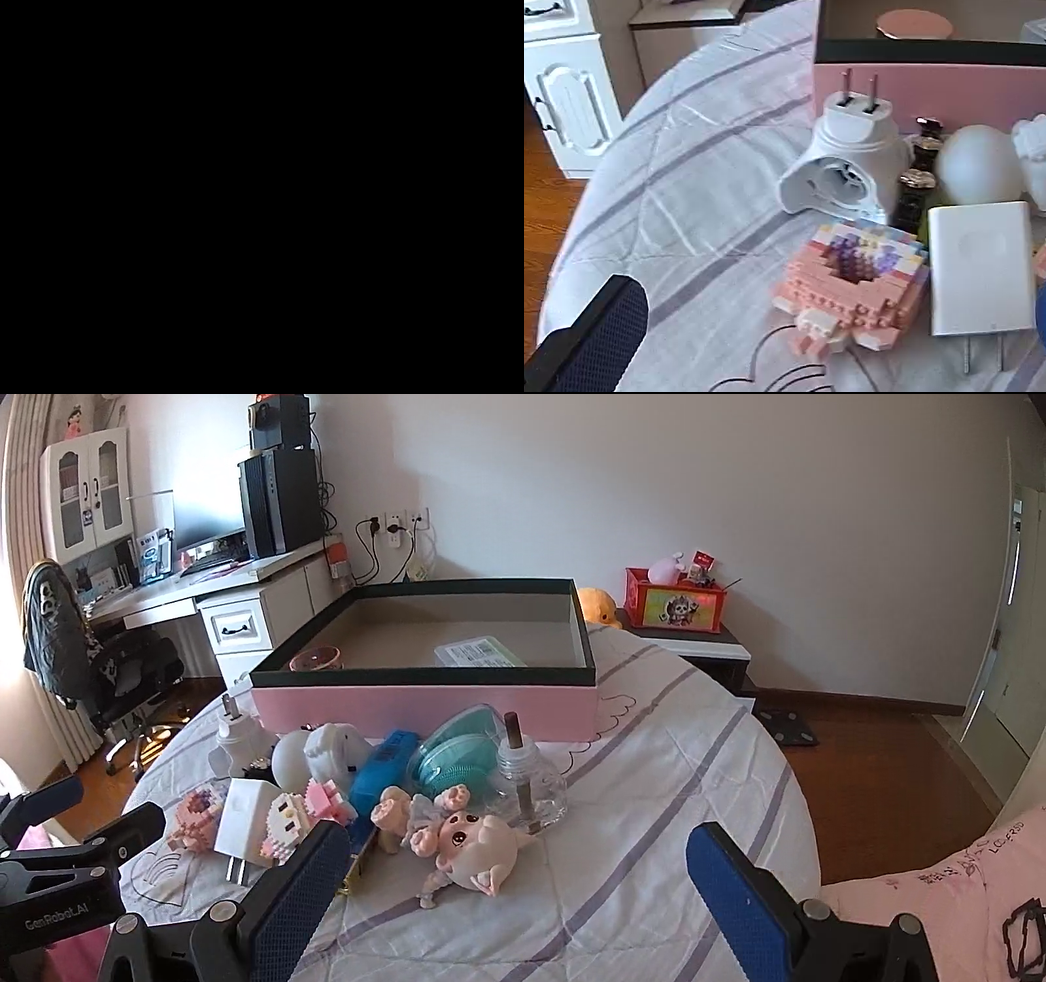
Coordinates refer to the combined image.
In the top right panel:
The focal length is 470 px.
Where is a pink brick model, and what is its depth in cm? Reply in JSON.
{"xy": [852, 287], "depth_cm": 16.2}
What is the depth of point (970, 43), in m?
0.242
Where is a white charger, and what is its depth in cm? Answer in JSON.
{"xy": [978, 266], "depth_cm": 16.1}
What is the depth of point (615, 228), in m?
0.209
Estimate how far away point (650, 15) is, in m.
1.157
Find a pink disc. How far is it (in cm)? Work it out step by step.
Location: (917, 22)
Edges: (875, 24), (952, 24)
Size in the image = 952 - 875 = 77 px
Real size ≈ 4.5 cm
Distance from the camera = focal length * real size / size in the image = 470 * 4.5 / 77 = 27.5 cm
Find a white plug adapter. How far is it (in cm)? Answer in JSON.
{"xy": [844, 161], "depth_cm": 20.1}
